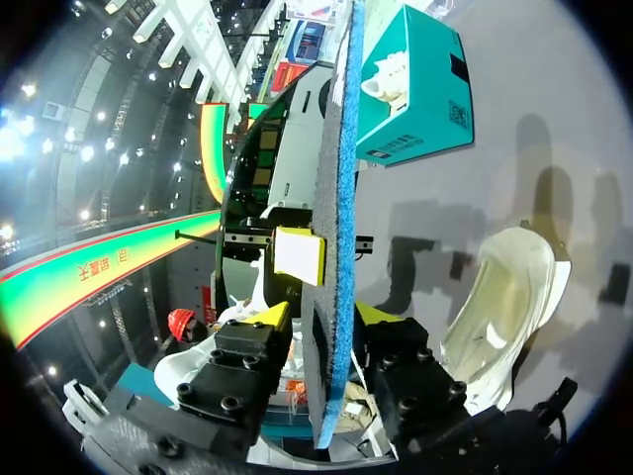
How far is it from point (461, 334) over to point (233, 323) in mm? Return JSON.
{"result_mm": 225}
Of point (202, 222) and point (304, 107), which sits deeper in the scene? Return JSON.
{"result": "point (202, 222)"}
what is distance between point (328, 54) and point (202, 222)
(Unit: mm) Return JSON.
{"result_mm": 6627}
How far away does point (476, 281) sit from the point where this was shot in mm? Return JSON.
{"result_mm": 161}
